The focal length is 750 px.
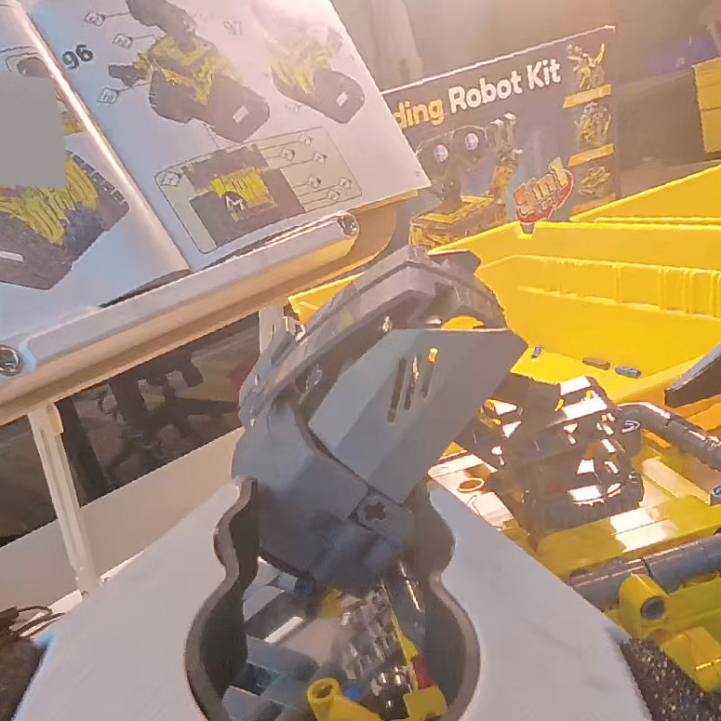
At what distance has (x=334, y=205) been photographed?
41.6cm

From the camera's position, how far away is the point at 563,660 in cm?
8.6

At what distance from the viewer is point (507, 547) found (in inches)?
4.37

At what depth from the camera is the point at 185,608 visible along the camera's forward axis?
95 mm

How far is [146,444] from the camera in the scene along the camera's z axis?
2359 mm

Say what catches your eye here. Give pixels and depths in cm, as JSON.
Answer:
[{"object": "kit box", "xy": [510, 140], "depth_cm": 74.5}]

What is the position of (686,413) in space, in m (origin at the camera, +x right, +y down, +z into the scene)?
(0.178, 0.033, 0.419)

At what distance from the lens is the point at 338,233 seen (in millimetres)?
403

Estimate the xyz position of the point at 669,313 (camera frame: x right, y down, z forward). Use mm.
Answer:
(204, -24, 526)

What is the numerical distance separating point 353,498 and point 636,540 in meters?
0.067

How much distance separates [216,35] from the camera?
0.420m

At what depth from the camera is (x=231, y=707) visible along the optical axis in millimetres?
153
